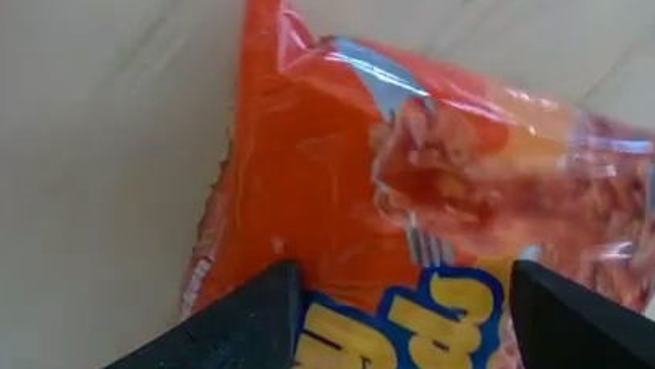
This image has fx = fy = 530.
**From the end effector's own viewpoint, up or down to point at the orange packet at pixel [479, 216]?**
up

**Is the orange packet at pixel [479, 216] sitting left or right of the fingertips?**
right

